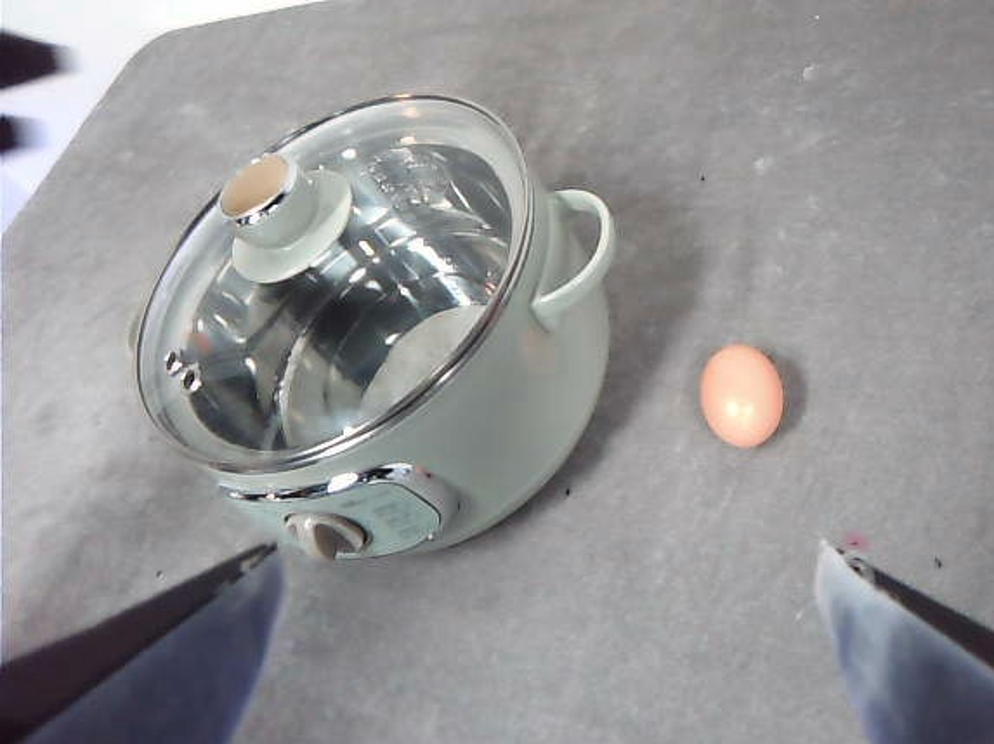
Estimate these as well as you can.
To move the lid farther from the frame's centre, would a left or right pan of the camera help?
right
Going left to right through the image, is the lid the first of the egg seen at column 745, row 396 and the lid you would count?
yes
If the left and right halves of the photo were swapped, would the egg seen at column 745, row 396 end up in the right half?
no
